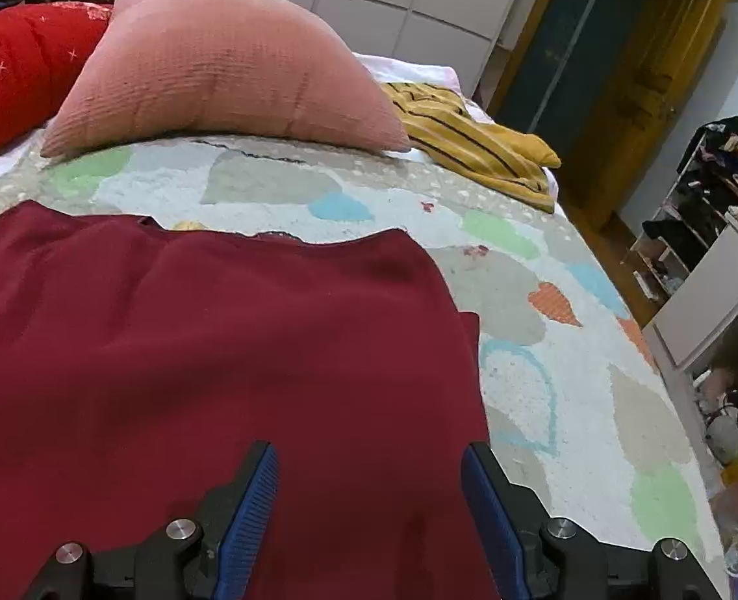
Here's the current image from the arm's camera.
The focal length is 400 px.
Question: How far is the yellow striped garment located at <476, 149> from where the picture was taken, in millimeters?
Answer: 522 millimeters

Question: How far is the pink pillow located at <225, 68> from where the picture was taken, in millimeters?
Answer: 342 millimeters

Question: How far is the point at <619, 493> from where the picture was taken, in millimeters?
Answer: 211 millimeters

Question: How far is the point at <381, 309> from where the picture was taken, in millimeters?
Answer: 228 millimeters

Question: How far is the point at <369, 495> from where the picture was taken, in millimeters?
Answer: 150 millimeters

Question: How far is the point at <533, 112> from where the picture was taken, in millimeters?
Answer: 2639 millimeters

